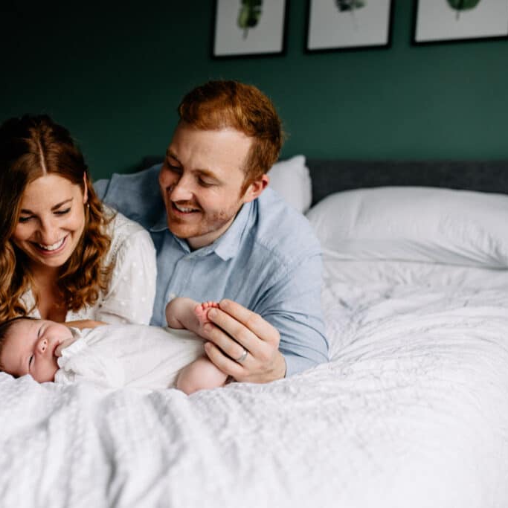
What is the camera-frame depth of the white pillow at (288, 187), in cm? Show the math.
Edges: (301, 155), (301, 213)
Real size across the view ≈ 25.9 cm
Size in pixels = 213 - 155 = 58 px
Focal length ≈ 640 px
Depth = focal length × real size / size in pixels = 640 × 25.9 / 58 = 285.8 cm
